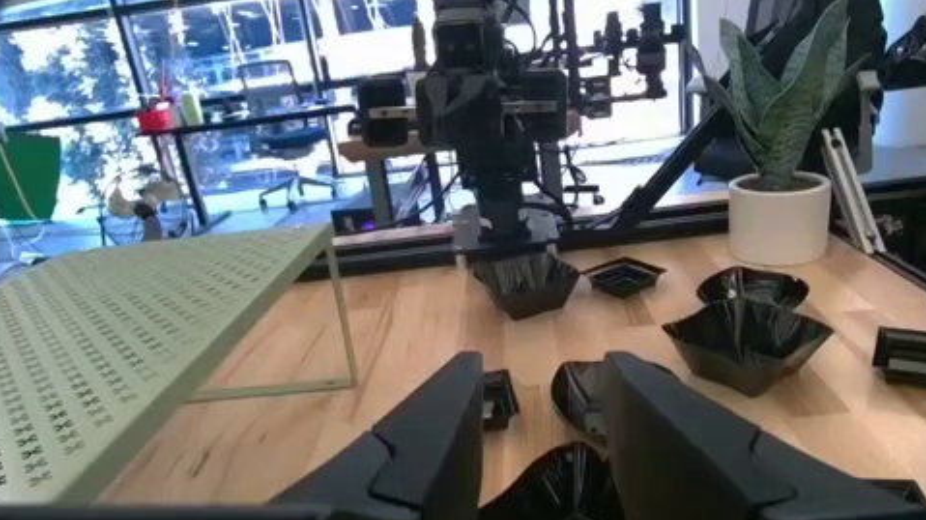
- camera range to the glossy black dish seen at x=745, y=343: 443 millimeters
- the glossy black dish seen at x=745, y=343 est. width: 90 millimeters
